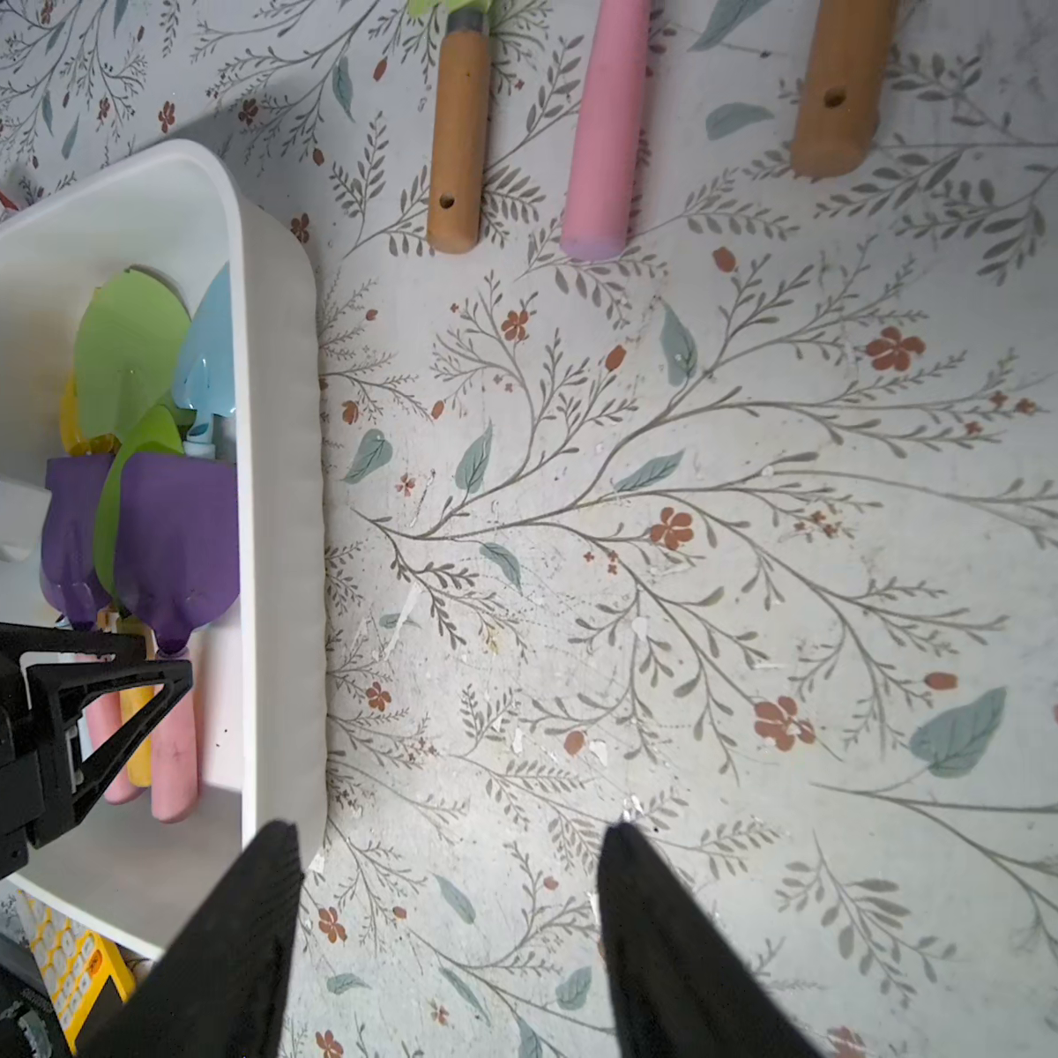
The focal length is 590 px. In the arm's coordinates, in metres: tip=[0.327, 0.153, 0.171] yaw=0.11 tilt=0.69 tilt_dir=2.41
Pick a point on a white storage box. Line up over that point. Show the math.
White storage box: pixel (160, 214)
Where the gripper would land: (651, 668)
Offset right in the image ≈ -0.238 m
Offset up in the image ≈ 0.203 m
Image right, in the arm's axes = (cos(yaw), sin(yaw)) = (cos(0.11), sin(0.11)) = (0.994, 0.110)
Image up, in the arm's axes = (-sin(yaw), cos(yaw)) = (-0.110, 0.994)
Move = offset right × image right + offset up × image up = -0.238 × (0.994, 0.110) + 0.203 × (-0.110, 0.994) = (-0.259, 0.176) m
Target = tip + move = (0.327, 0.153) + (-0.259, 0.176) = (0.068, 0.329) m
Length of the move = √((-0.259)² + 0.176²) = 0.313 m
Already lined up (within 0.02 m)? 0.313 ≥ 0.02, so no
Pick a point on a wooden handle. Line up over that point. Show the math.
Wooden handle: pixel (824, 130)
Where the gripper would land: (651, 668)
Offset right in the image ≈ 0.058 m
Offset up in the image ≈ 0.172 m
Image right, in the arm's axes = (cos(yaw), sin(yaw)) = (cos(0.11), sin(0.11)) = (0.994, 0.110)
Image up, in the arm's axes = (-sin(yaw), cos(yaw)) = (-0.110, 0.994)
Move = offset right × image right + offset up × image up = 0.058 × (0.994, 0.110) + 0.172 × (-0.110, 0.994) = (0.039, 0.177) m
Target = tip + move = (0.327, 0.153) + (0.039, 0.177) = (0.366, 0.330) m
Length of the move = √(0.039² + 0.177²) = 0.181 m
Already lined up (within 0.02 m)? 0.181 ≥ 0.02, so no
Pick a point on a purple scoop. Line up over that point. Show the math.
Purple scoop: pixel (177, 534)
Where the gripper would land: (651, 668)
Offset right in the image ≈ -0.233 m
Offset up in the image ≈ 0.048 m
Image right, in the arm's axes = (cos(yaw), sin(yaw)) = (cos(0.11), sin(0.11)) = (0.994, 0.110)
Image up, in the arm's axes = (-sin(yaw), cos(yaw)) = (-0.110, 0.994)
Move = offset right × image right + offset up × image up = -0.233 × (0.994, 0.110) + 0.048 × (-0.110, 0.994) = (-0.237, 0.022) m
Target = tip + move = (0.327, 0.153) + (-0.237, 0.022) = (0.090, 0.175) m
Length of the move = √((-0.237)² + 0.022²) = 0.238 m
Already lined up (within 0.02 m)? 0.238 ≥ 0.02, so no
